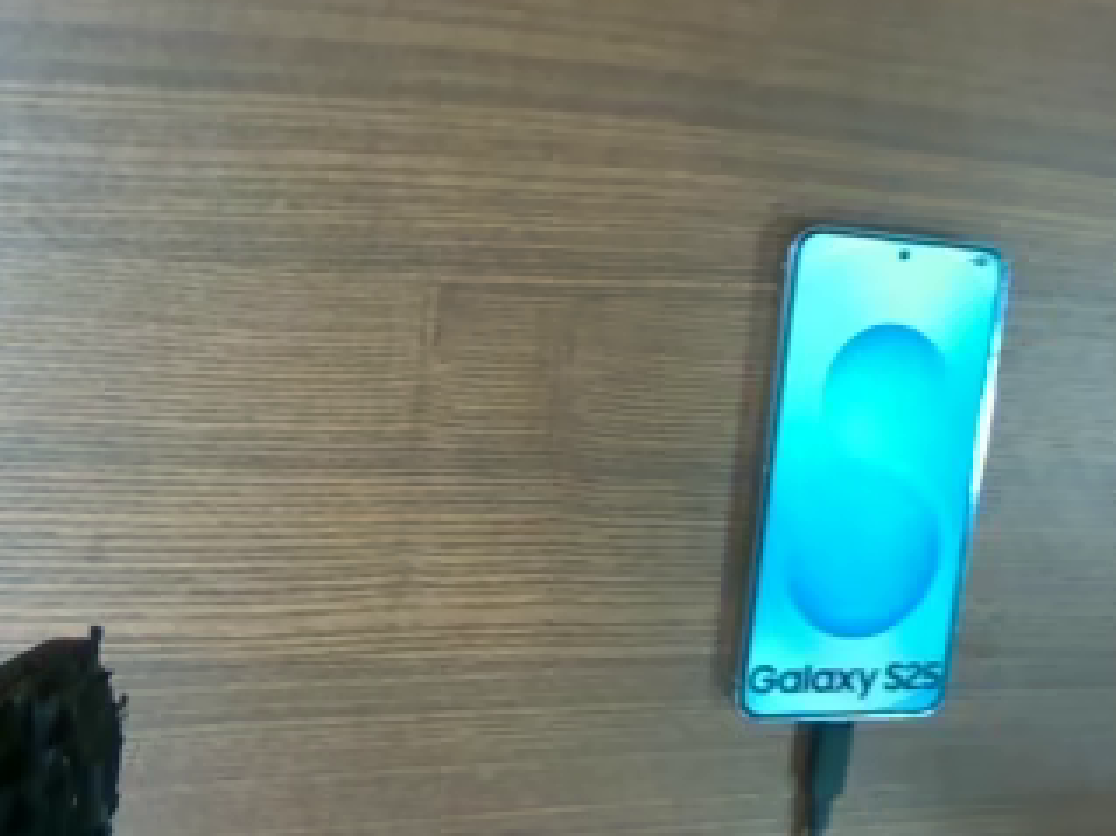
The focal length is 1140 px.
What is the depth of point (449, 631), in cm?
31.1
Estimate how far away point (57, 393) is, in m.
0.275
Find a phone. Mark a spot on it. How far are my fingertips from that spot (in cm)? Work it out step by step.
Where the fingertips would meet: pixel (655, 709), depth ≈ 9.5 cm
Phone: pixel (893, 302), depth ≈ 33.2 cm
Ahead = object depth - fingertip depth = 33.2 - 9.5 = 23.7 cm
Right of the fingertips ≈ 6.7 cm
Down from the fingertips ≈ -3.5 cm
Straight-line distance = √(ahead² + right² + down²) = √(23.7² + 6.7² + (-3.5)²) = 24.9 cm
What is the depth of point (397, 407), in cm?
30.0
